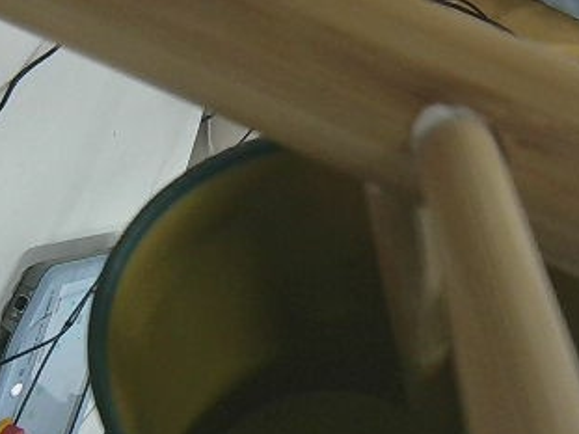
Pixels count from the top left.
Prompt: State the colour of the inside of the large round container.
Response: dark yellow

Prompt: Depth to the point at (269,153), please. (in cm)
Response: 14.3

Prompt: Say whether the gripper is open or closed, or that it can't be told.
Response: can't tell

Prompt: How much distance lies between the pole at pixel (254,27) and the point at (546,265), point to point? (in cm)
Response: 5.8

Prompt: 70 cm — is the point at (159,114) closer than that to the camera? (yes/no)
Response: No.

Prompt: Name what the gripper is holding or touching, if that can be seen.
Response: can't tell, no gripper clearly visible

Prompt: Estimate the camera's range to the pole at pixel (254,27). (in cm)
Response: 10.7

